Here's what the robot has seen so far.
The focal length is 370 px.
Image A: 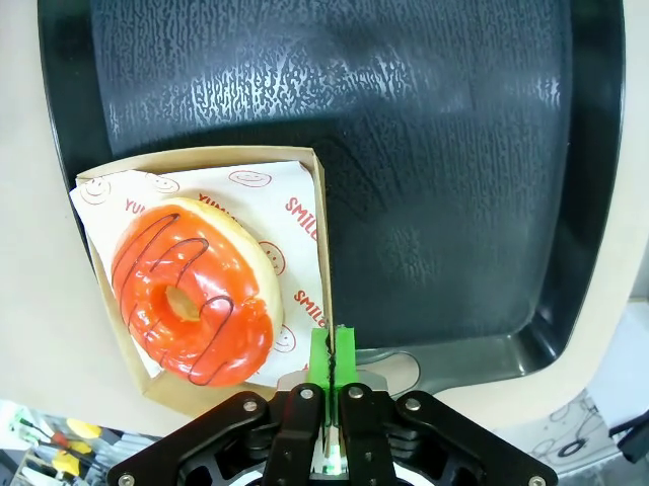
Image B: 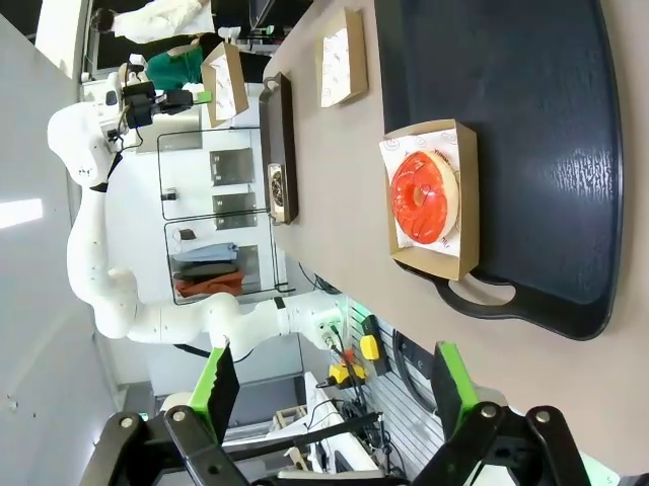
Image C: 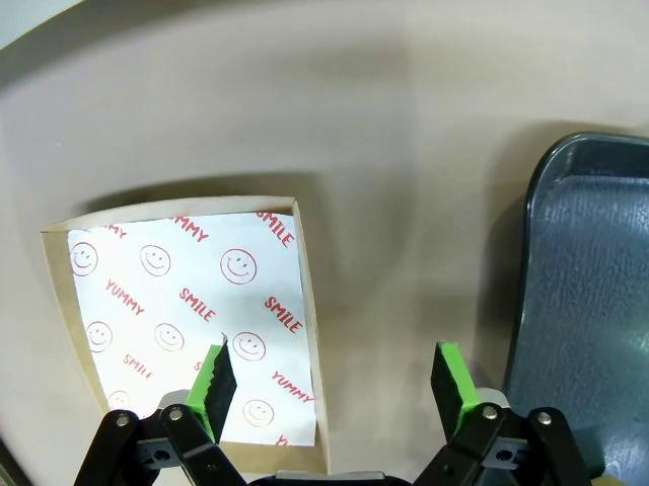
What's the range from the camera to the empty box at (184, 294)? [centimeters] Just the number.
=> 16.8
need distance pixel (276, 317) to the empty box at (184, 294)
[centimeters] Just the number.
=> 4.7
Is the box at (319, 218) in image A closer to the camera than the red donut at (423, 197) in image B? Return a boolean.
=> true
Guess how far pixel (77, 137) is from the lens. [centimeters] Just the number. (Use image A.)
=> 15.1
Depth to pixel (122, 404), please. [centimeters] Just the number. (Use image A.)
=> 27.8
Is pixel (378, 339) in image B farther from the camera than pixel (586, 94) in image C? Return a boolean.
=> true
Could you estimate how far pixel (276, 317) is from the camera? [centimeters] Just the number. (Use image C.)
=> 16.7
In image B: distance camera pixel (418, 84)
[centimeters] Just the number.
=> 37.6
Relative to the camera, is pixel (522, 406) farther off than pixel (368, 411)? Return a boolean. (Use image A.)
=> true
